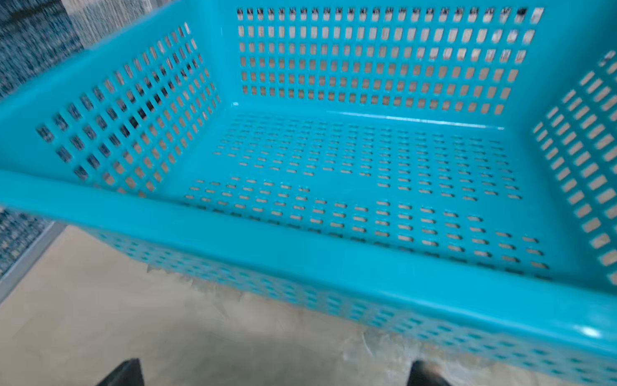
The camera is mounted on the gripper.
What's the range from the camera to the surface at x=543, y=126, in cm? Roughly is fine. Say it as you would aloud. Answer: Twenty-five centimetres.
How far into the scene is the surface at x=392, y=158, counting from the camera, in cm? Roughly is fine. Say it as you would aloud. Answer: Twenty-five centimetres.
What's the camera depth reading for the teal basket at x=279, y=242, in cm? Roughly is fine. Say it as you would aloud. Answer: Seven centimetres.
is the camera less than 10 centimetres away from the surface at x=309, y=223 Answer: No.
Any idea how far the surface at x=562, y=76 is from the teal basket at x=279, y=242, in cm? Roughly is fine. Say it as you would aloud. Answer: Twenty-eight centimetres.
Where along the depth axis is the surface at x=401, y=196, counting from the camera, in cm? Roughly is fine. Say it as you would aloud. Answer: Twenty-three centimetres.
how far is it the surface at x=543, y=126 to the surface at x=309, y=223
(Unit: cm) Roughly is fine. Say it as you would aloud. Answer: Twenty centimetres.
